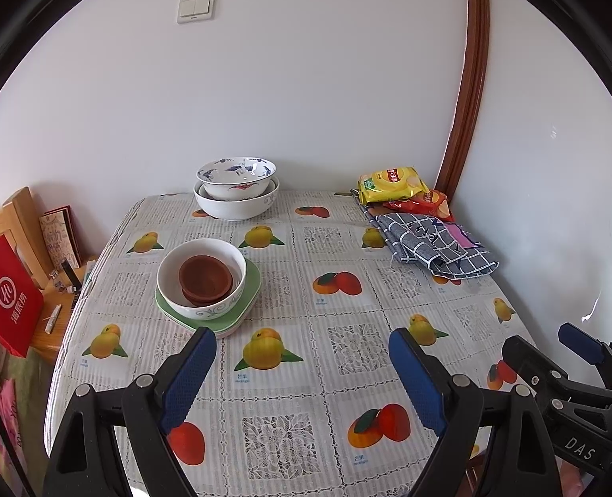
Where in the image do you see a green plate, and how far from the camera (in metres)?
(253, 281), 0.337 metres

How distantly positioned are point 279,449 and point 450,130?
93.4 centimetres

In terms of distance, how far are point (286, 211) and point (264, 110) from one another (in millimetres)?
274

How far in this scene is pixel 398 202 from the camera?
0.618 metres

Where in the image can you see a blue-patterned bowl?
(237, 181)

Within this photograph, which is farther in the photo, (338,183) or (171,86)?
(338,183)

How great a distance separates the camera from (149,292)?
1.112ft

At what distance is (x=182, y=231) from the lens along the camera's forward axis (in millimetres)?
473

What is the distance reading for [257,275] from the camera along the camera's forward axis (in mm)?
346

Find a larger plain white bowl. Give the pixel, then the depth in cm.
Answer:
(237, 205), 46.2 cm

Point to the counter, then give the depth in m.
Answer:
(306,390), 0.259 m

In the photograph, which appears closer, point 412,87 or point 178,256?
point 178,256

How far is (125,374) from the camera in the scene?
22.4cm

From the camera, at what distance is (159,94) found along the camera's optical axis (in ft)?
1.463

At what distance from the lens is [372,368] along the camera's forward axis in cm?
28.8

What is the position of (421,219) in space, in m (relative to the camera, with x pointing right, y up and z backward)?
(0.274, 0.073, -0.535)

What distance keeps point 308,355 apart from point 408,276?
0.258 m

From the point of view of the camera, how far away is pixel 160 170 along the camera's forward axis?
565mm

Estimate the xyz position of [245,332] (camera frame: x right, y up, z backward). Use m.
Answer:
(-0.083, -0.115, -0.315)

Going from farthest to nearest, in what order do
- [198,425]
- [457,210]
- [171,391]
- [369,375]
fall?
[457,210], [369,375], [198,425], [171,391]

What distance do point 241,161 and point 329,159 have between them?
0.245m

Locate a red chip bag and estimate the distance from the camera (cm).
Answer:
[424,203], 59.8 cm

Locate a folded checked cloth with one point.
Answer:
(433, 245)
